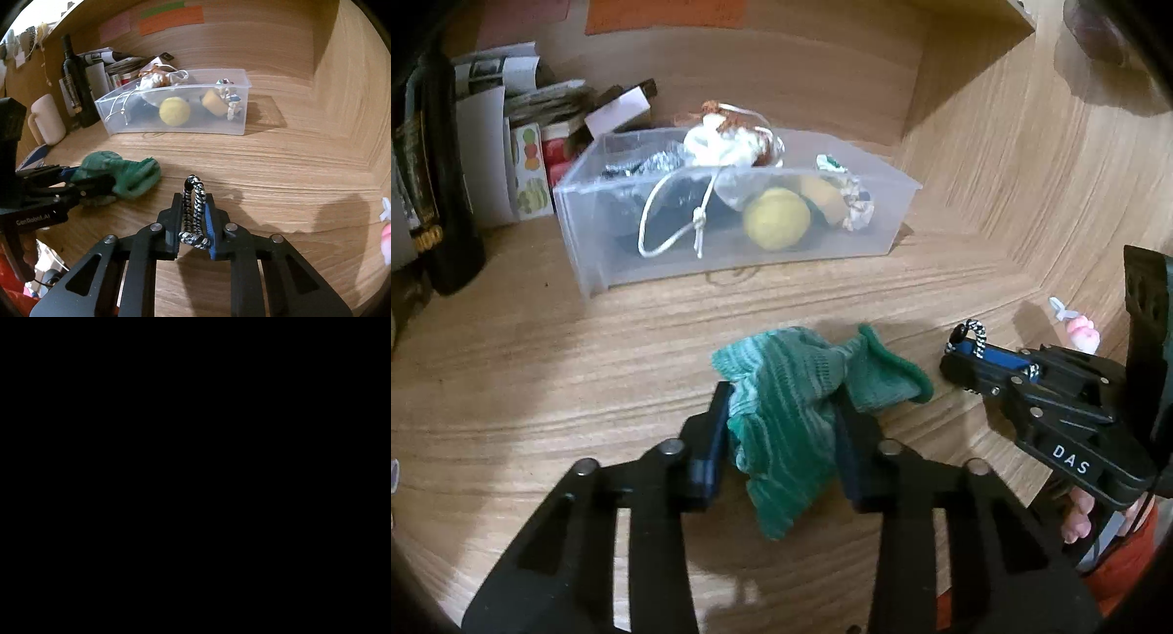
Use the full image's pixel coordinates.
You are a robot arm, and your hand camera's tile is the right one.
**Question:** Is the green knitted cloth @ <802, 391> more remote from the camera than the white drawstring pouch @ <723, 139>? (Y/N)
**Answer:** N

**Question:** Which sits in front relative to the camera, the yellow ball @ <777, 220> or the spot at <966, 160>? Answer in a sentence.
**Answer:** Comparing the yellow ball @ <777, 220> and the spot at <966, 160>, the smaller distance from the camera belongs to the yellow ball @ <777, 220>.

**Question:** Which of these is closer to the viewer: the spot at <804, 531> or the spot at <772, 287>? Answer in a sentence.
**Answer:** Of the two, the spot at <804, 531> and the spot at <772, 287>, the one nearest the camera is the spot at <804, 531>.

